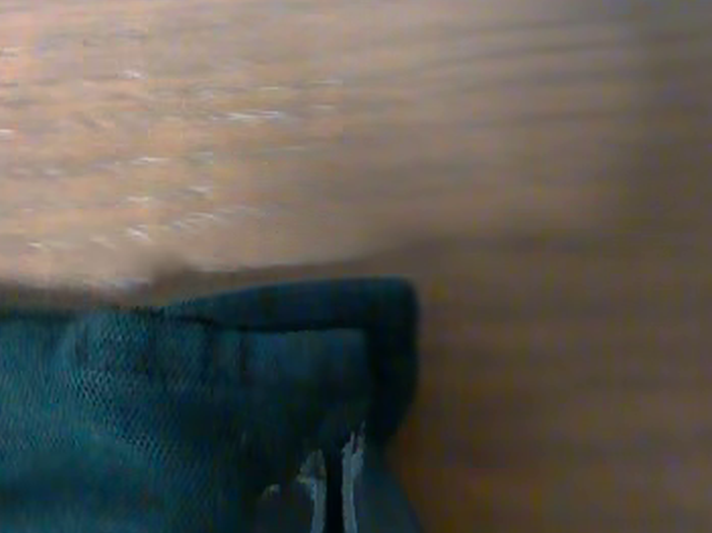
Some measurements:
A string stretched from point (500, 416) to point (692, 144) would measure 5.5 cm.
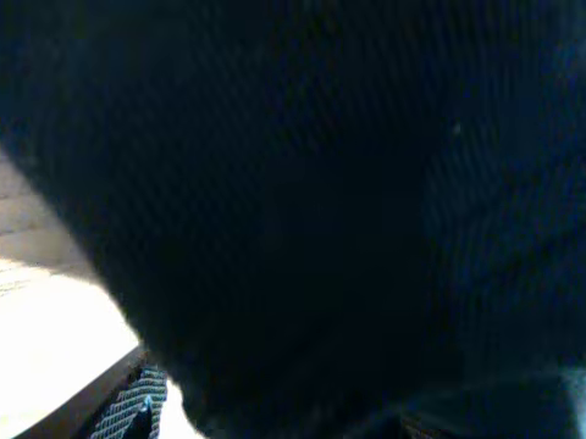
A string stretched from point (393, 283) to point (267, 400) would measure 3.5 cm.
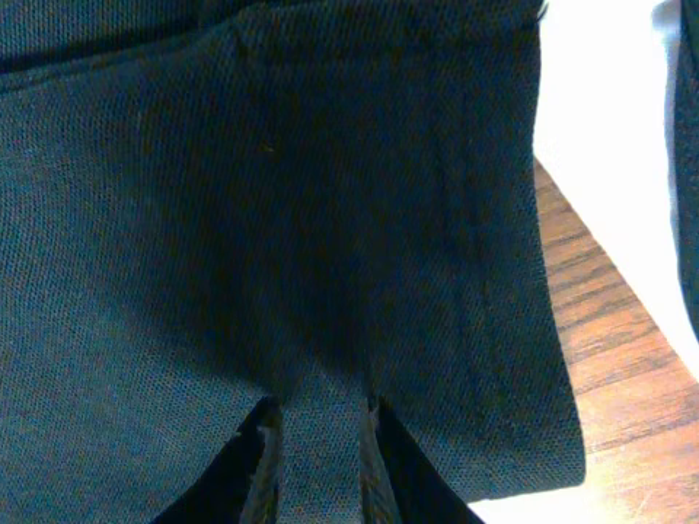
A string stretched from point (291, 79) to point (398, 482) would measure 7.0 cm.
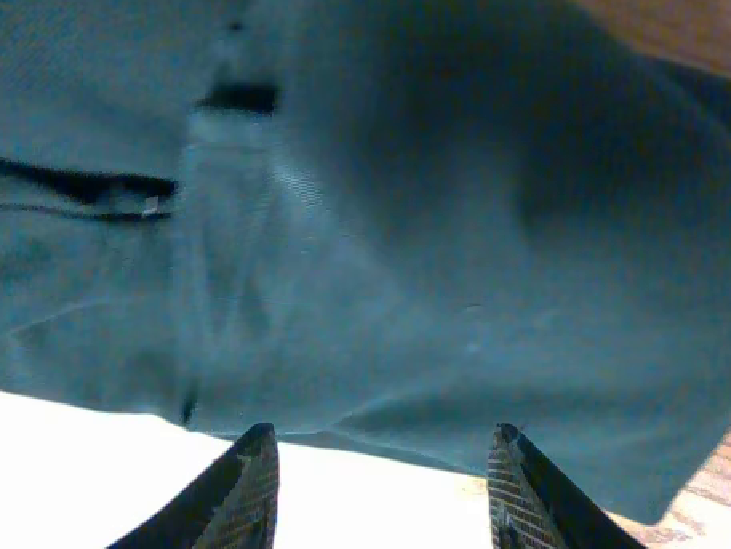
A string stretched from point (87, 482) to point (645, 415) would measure 21.6 cm.
